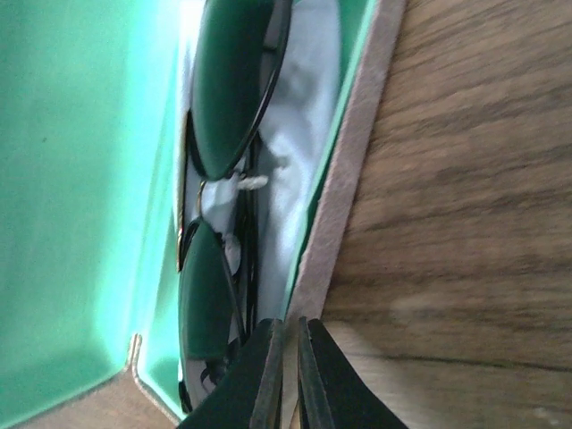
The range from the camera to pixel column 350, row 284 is 10.4 centimeters.
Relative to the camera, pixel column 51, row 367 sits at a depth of 14.0 centimeters.
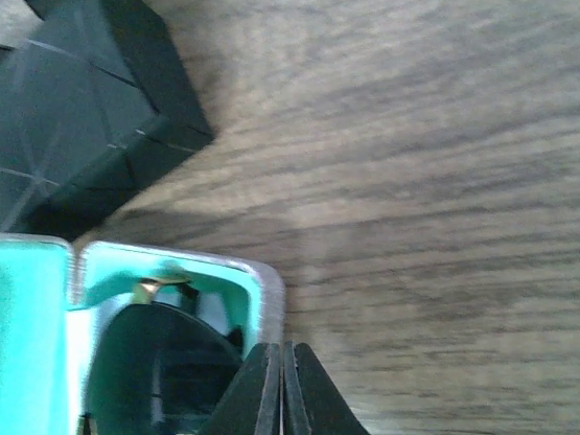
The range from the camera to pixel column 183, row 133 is 11.6 centimeters.
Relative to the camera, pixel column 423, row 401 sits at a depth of 10.2 centimeters.
